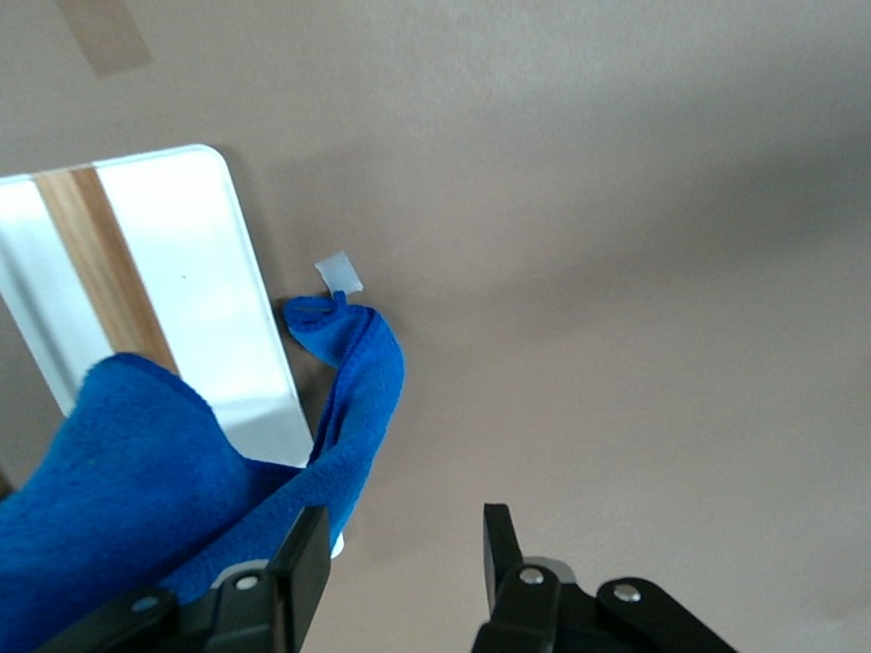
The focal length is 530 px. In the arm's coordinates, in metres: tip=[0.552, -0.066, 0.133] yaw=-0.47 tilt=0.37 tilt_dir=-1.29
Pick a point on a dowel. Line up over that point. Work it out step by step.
Dowel: at (95, 260)
Where the gripper would land: (370, 410)
Gap right in the image ≈ -0.078 m
Gap up in the image ≈ 0.086 m
Image right, in the arm's axes = (cos(yaw), sin(yaw)) = (cos(-0.47), sin(-0.47)) = (0.892, -0.453)
Image up, in the arm's axes = (-sin(yaw), cos(yaw)) = (0.453, 0.892)
Move = gap right × image right + gap up × image up = -0.078 × (0.892, -0.453) + 0.086 × (0.453, 0.892) = (-0.031, 0.112) m
Goal = tip + move = (0.552, -0.066) + (-0.031, 0.112) = (0.521, 0.046) m
Distance to move = √((-0.031)² + 0.112²) = 0.116 m
Lined up before the move (within 0.02 m)? 0.116 ≥ 0.02, so no
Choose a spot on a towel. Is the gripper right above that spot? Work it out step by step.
Towel: at (151, 464)
Where the gripper would land: (370, 410)
Gap right in the image ≈ -0.072 m
Gap up in the image ≈ 0.027 m, after correcting for the viewing angle (in raw pixels, the point is below the landing spot)
Image right, in the arm's axes = (cos(yaw), sin(yaw)) = (cos(-0.47), sin(-0.47)) = (0.892, -0.453)
Image up, in the arm's axes = (-sin(yaw), cos(yaw)) = (0.453, 0.892)
Move = gap right × image right + gap up × image up = -0.072 × (0.892, -0.453) + 0.027 × (0.453, 0.892) = (-0.052, 0.057) m
Goal = tip + move = (0.552, -0.066) + (-0.052, 0.057) = (0.500, -0.009) m
Distance to move = √((-0.052)² + 0.057²) = 0.077 m
Lined up (within 0.02 m)? 0.077 ≥ 0.02, so no
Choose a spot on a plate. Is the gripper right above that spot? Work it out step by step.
Plate: at (192, 272)
Where the gripper would land: (370, 410)
Gap right in the image ≈ -0.075 m
Gap up in the image ≈ 0.057 m
Image right, in the arm's axes = (cos(yaw), sin(yaw)) = (cos(-0.47), sin(-0.47)) = (0.892, -0.453)
Image up, in the arm's axes = (-sin(yaw), cos(yaw)) = (0.453, 0.892)
Move = gap right × image right + gap up × image up = -0.075 × (0.892, -0.453) + 0.057 × (0.453, 0.892) = (-0.041, 0.085) m
Goal = tip + move = (0.552, -0.066) + (-0.041, 0.085) = (0.511, 0.019) m
Distance to move = √((-0.041)² + 0.085²) = 0.094 m
Lined up (within 0.02 m)? 0.094 ≥ 0.02, so no
